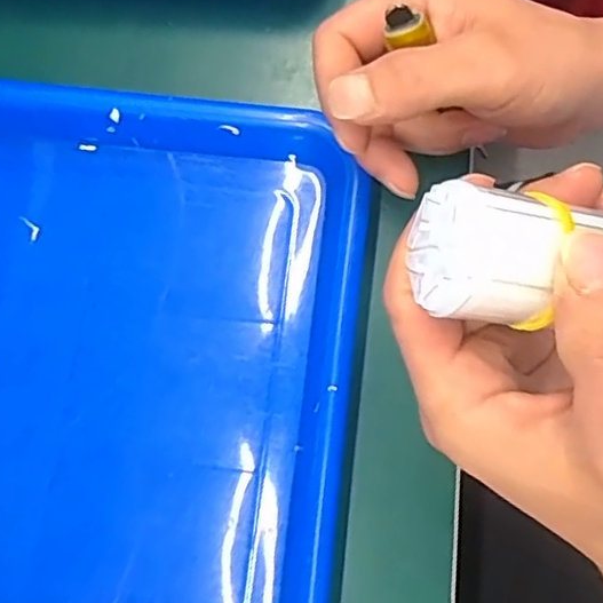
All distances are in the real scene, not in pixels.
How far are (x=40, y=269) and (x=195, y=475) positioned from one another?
0.381ft

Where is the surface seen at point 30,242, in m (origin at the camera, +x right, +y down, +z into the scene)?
(-0.123, -0.030, 0.333)

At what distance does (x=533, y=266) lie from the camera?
0.180 m

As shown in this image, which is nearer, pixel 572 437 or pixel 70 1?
pixel 572 437

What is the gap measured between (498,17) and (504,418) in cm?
14.0

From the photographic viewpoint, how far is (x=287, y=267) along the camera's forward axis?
320mm

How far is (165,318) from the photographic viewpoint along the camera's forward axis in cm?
32.4

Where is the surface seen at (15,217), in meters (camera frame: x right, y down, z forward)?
(-0.130, -0.042, 0.334)

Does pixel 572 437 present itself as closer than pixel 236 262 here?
Yes

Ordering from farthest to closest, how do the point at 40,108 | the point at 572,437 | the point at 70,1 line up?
the point at 70,1 → the point at 40,108 → the point at 572,437

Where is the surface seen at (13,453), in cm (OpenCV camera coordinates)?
(-12.1, 6.1, 33.0)

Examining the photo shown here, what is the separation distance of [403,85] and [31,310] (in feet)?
0.660

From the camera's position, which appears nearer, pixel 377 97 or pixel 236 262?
pixel 377 97

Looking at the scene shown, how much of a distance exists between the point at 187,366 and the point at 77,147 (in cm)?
11.5

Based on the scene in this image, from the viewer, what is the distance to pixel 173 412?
1.052 ft

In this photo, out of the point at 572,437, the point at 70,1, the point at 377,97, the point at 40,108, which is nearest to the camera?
the point at 572,437

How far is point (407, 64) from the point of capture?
22.6 cm

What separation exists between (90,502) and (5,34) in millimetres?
227

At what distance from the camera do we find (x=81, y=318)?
329 millimetres

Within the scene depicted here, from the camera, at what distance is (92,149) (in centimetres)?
33.0

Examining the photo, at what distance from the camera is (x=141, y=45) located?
1.131 ft

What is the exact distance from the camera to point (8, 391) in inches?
12.97

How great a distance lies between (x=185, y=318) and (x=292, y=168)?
8.3cm
